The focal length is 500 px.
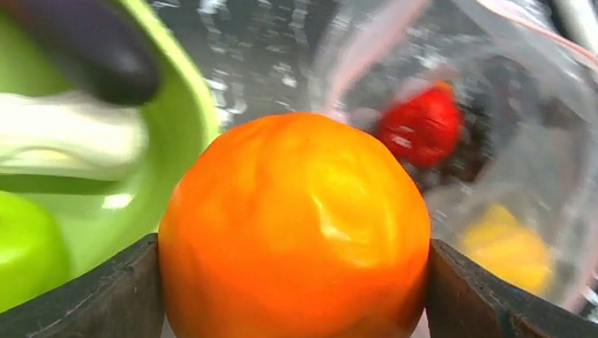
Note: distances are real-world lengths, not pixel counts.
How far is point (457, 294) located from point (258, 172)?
54 millimetres

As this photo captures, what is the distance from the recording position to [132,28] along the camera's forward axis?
26.0 centimetres

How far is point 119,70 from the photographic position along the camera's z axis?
248 mm

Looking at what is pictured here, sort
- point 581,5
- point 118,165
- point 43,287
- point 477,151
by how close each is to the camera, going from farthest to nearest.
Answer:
point 581,5 → point 477,151 → point 118,165 → point 43,287

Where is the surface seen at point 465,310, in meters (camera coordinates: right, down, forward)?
(0.036, 0.031, 0.107)

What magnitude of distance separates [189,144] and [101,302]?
201mm

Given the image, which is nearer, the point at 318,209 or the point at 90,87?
the point at 318,209

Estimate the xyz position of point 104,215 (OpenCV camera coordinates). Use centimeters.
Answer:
(-12.2, 2.9, 31.3)

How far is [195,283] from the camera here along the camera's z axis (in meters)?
0.115

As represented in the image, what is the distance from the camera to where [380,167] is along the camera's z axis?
12.5 centimetres

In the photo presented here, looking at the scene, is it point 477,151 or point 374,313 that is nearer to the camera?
point 374,313

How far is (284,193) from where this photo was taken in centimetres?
11.1

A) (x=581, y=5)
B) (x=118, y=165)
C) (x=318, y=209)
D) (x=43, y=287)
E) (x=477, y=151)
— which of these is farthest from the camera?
(x=581, y=5)

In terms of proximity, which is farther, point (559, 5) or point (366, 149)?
point (559, 5)

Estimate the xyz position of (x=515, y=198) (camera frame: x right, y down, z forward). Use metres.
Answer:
(0.158, 0.022, 0.360)

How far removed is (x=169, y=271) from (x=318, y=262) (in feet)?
0.129

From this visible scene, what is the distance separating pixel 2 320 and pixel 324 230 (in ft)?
0.207

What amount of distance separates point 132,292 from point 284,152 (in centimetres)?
4.7

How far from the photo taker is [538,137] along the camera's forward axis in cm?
34.7

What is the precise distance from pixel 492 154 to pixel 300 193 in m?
0.306

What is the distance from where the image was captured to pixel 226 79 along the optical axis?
370mm

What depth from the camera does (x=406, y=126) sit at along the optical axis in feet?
1.199

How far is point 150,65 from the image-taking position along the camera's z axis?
0.836 ft
